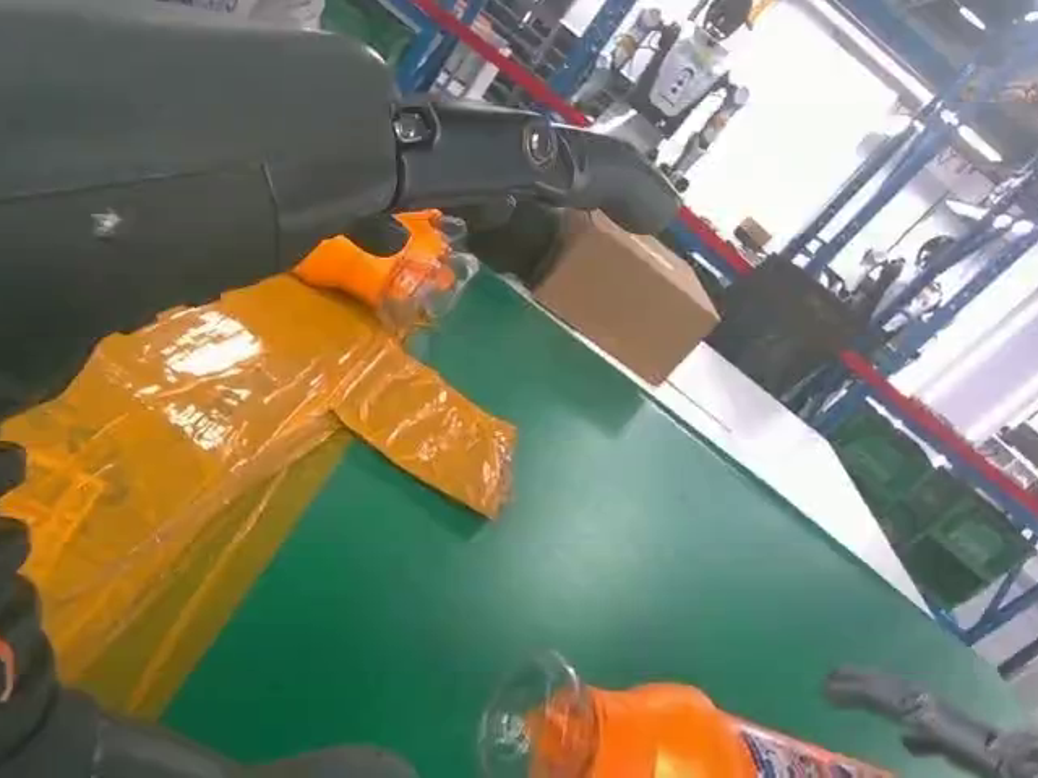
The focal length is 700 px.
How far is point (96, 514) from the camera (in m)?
0.26
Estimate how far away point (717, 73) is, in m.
2.87
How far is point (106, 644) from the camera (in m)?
0.23
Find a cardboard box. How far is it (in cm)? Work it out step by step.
Position in the image: (618, 287)
Opposite edges: (561, 245), (696, 343)
Span in the image = √((696 − 561)² + (343 − 245)²) = 167 px
Actual span ≈ 20.7 cm
Depth = focal length × actual span ÷ span in the image = 700 × 20.7 ÷ 167 = 86.8 cm
